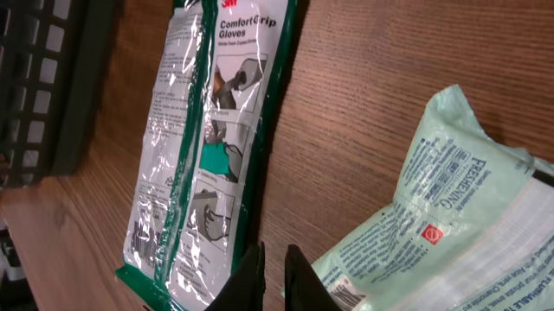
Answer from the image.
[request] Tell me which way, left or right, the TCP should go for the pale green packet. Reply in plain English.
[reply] Easy: right.
